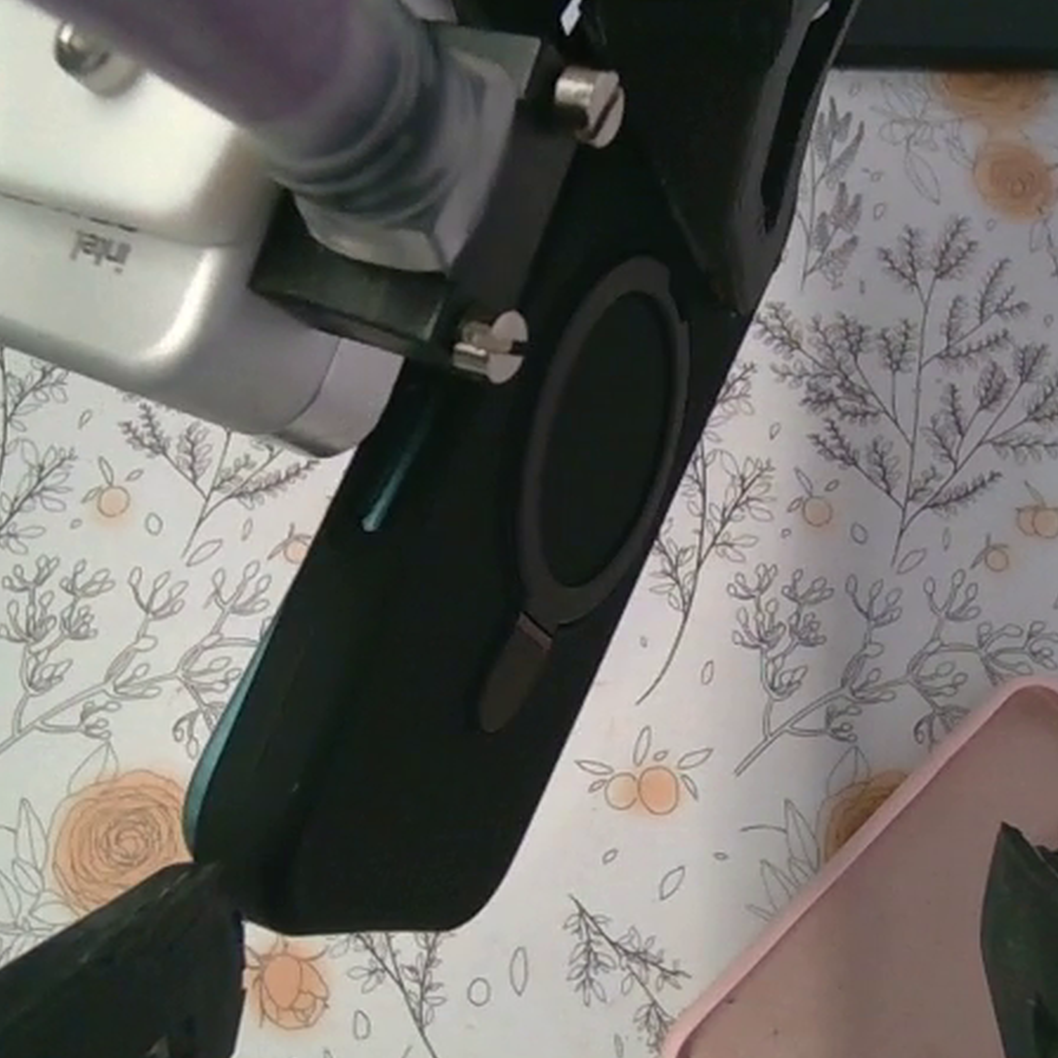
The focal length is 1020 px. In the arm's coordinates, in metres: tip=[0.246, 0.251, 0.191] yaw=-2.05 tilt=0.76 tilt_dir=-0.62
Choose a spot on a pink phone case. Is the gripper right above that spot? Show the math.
Pink phone case: at (841, 1023)
Where the gripper would land: (559, 889)
Offset right in the image ~ 0.073 m
Offset up in the image ~ -0.033 m
Image right, in the arm's axes = (cos(yaw), sin(yaw)) = (cos(-2.05), sin(-2.05)) = (-0.461, -0.887)
Image up, in the arm's axes = (-sin(yaw), cos(yaw)) = (0.887, -0.461)
Move = offset right * image right + offset up * image up = 0.073 * (-0.461, -0.887) + (-0.033) * (0.887, -0.461) = (-0.063, -0.050) m
Goal = tip + move = (0.246, 0.251) + (-0.063, -0.050) = (0.183, 0.201) m
Length of the move = sqrt((-0.063)**2 + (-0.050)**2) = 0.080 m
Lined up (within 0.02 m)? 0.080 >= 0.02, so no
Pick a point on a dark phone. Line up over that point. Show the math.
Dark phone: at (988, 27)
Where the gripper would land: (559, 889)
Offset right in the image ~ 0.142 m
Offset up in the image ~ 0.276 m
Image right, in the arm's axes = (cos(yaw), sin(yaw)) = (cos(-2.05), sin(-2.05)) = (-0.461, -0.887)
Image up, in the arm's axes = (-sin(yaw), cos(yaw)) = (0.887, -0.461)
Move = offset right * image right + offset up * image up = 0.142 * (-0.461, -0.887) + 0.276 * (0.887, -0.461) = (0.179, -0.253) m
Goal = tip + move = (0.246, 0.251) + (0.179, -0.253) = (0.425, -0.002) m
Length of the move = sqrt(0.179**2 + (-0.253)**2) = 0.310 m
Already lined up (within 0.02 m)? 0.310 >= 0.02, so no
